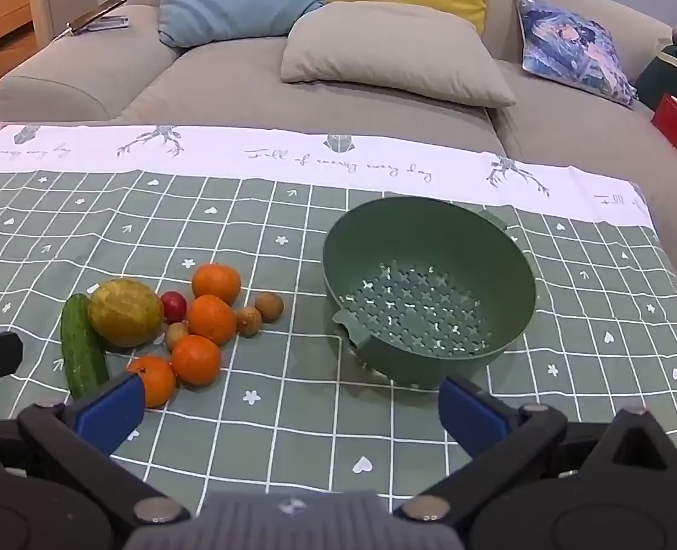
* **depth reading for pixel column 168, row 64:** 964 mm
* **depth reading for pixel column 640, row 354:** 434 mm
* **depth reading for pixel column 275, row 326:** 425 mm
* **depth reading for pixel column 323, row 333:** 424 mm
* **depth reading for pixel column 589, row 5:** 1100 mm
